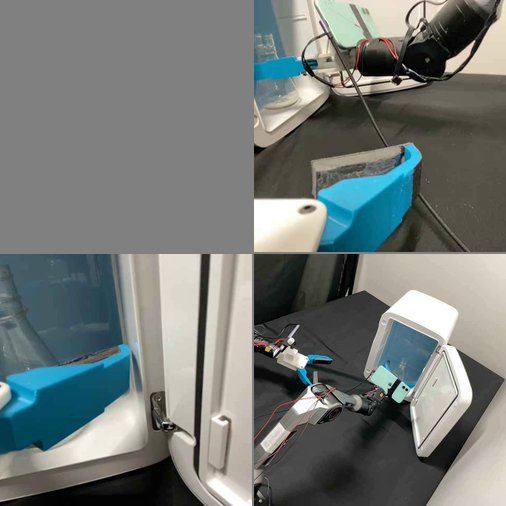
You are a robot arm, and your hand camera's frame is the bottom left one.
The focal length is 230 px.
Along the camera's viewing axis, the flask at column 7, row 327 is 0.175m out.
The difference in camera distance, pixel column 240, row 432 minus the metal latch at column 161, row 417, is -0.049m.
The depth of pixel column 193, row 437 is 0.141m.
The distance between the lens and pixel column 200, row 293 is 0.101m.
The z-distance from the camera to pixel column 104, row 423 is 0.218m.
